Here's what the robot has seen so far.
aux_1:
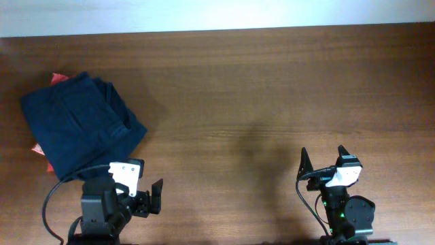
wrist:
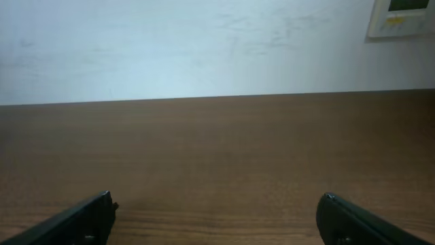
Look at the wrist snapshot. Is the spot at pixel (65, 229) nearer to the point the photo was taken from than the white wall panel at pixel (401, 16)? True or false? True.
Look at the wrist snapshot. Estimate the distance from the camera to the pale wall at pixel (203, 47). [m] About 0.57 m.
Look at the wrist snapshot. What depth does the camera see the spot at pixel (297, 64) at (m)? About 0.57 m.
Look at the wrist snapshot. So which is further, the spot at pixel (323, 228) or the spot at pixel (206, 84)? The spot at pixel (206, 84).
